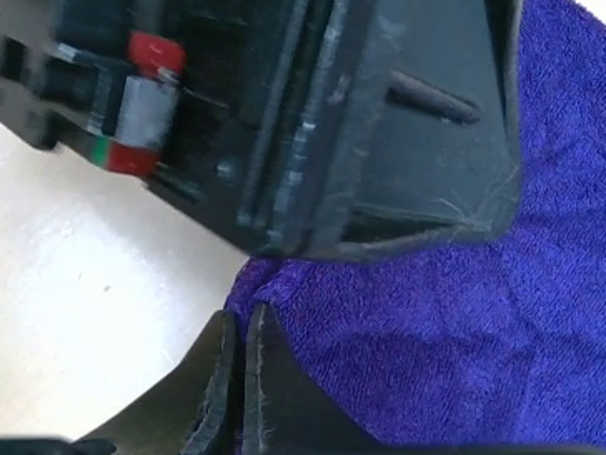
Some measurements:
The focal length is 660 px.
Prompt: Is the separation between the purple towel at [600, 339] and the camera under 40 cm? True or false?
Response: True

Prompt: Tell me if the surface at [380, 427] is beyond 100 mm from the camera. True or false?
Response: True

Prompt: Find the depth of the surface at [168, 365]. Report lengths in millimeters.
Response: Around 206 mm.

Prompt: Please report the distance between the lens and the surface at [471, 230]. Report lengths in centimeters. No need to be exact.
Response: I'd say 13 cm.

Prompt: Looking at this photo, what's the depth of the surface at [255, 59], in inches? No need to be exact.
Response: The camera is 3 in from the surface at [255, 59].

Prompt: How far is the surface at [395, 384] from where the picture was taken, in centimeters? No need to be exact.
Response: Estimated at 19 cm.

